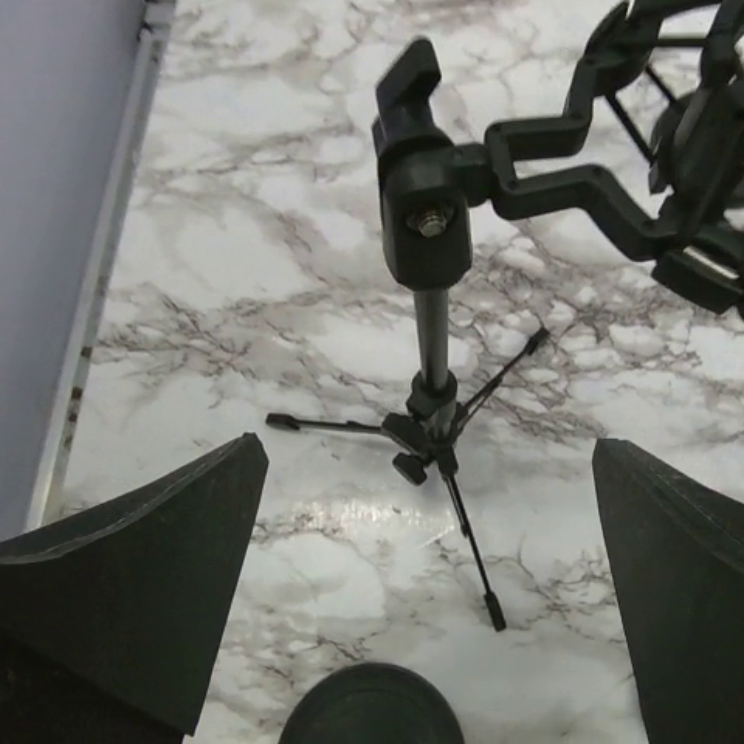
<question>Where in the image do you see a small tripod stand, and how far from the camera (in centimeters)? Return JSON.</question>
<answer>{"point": [431, 416], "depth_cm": 26}</answer>
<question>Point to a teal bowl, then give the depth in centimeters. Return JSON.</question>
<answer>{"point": null, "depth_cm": null}</answer>
